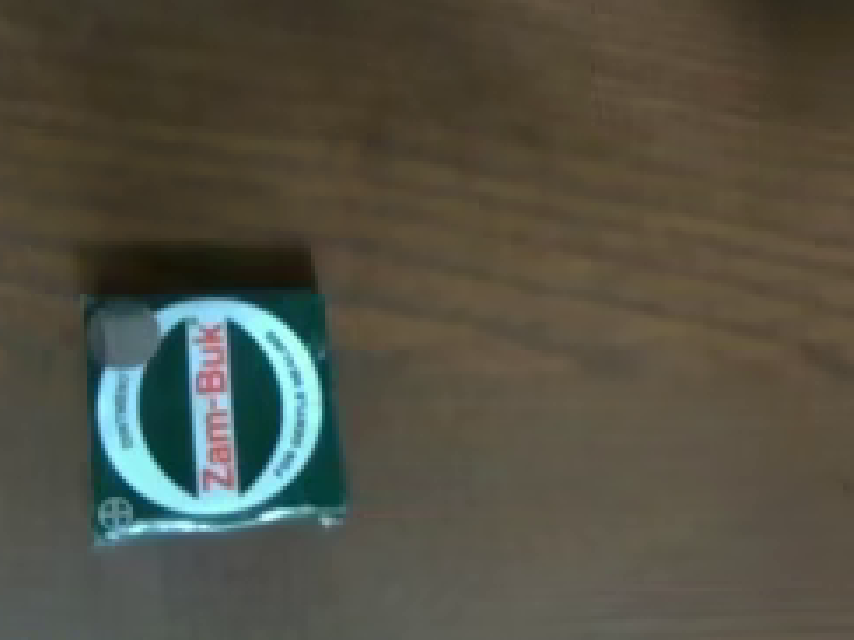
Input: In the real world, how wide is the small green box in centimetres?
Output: 6.0 centimeters
